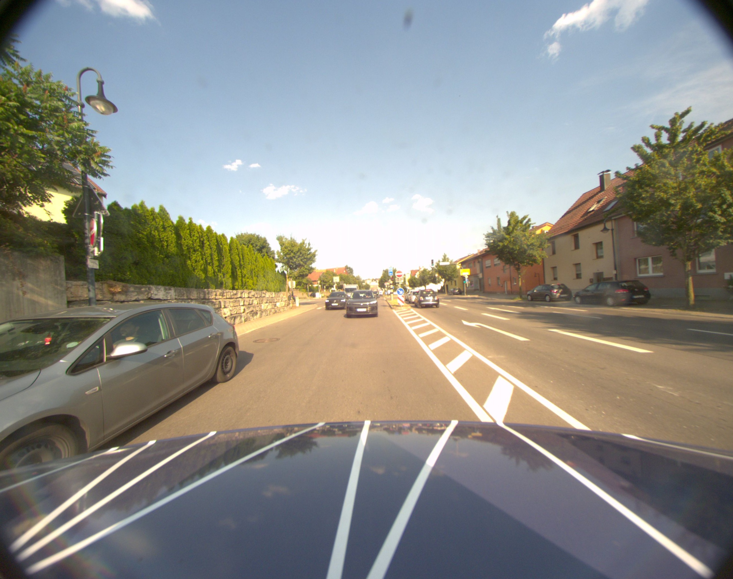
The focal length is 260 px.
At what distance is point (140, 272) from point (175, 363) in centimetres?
724

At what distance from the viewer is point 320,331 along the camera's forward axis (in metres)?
11.0

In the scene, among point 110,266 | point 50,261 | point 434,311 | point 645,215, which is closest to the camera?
point 50,261

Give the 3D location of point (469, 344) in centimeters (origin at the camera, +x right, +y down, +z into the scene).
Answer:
(289, 148, 732)

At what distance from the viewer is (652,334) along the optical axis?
7607 millimetres

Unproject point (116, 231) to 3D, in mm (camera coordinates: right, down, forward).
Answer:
(-7422, -1786, 7598)

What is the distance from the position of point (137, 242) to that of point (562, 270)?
3126cm

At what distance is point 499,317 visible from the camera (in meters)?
13.2

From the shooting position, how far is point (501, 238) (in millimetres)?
25866

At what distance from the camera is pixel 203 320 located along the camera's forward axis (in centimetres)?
435

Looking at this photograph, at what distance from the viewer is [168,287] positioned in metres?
9.63

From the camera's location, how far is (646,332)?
814cm

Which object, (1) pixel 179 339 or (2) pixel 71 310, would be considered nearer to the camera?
(1) pixel 179 339

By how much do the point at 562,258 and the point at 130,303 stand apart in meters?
31.3

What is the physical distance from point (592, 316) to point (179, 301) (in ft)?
59.9

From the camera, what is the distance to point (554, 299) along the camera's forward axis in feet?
66.4

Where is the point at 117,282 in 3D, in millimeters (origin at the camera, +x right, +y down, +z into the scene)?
(-7254, -291, 7456)

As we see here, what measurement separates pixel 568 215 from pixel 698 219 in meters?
16.7

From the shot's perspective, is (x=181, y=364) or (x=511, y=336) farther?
(x=511, y=336)

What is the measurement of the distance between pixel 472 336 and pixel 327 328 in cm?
613

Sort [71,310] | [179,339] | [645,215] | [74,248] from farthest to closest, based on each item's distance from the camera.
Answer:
1. [645,215]
2. [74,248]
3. [71,310]
4. [179,339]

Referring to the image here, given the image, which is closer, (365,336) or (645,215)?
(365,336)

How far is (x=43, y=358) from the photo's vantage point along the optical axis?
8.77ft
